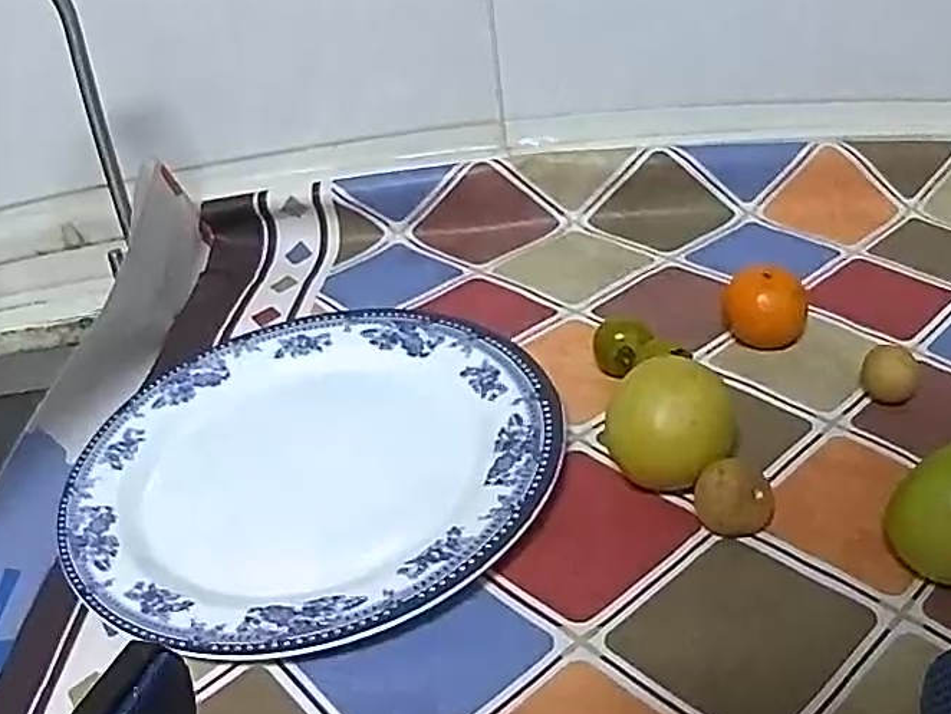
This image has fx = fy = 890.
### For someone standing behind the camera and facing the same way, is the small brown fruit at (x=734, y=497) to their left or right of the pale small fruit at (x=891, y=374)?
left

### Listing them right to left as the camera sees them, which should I name first, the pale small fruit at (x=891, y=374) or the yellow-green fruit at (x=670, y=423)?
the pale small fruit

### Is it true that the part of the blue-rimmed plate at (x=313, y=481) is anywhere but the left half of the image?
no

